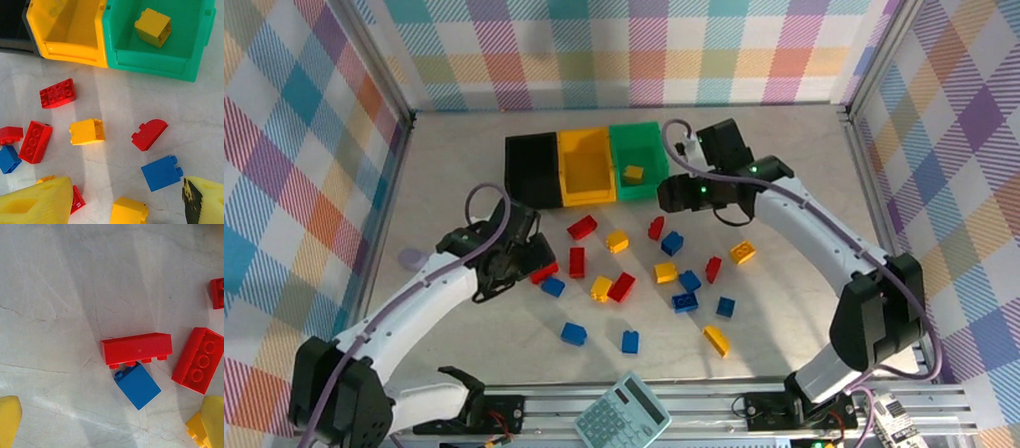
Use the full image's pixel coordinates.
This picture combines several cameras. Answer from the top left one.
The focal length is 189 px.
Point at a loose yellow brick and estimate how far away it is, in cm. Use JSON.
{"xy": [128, 214], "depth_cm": 23.1}
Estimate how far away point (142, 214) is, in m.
0.23
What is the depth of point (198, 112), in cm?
25.2
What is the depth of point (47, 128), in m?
0.30
